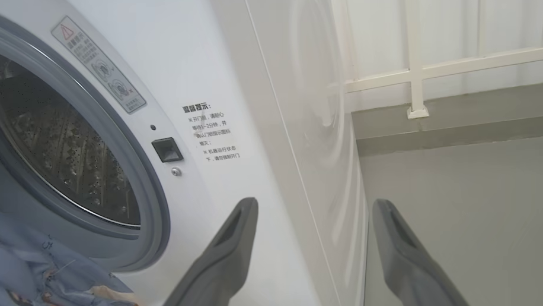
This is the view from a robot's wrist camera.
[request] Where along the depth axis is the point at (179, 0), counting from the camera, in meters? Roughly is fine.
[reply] about 0.14m
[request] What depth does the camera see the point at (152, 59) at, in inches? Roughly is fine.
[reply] about 6in
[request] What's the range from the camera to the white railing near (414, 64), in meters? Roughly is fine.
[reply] about 0.66m
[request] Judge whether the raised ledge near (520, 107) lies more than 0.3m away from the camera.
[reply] yep
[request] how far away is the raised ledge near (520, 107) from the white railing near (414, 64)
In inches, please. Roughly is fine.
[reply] about 11in
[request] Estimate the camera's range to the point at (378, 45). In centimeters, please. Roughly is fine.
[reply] about 67cm
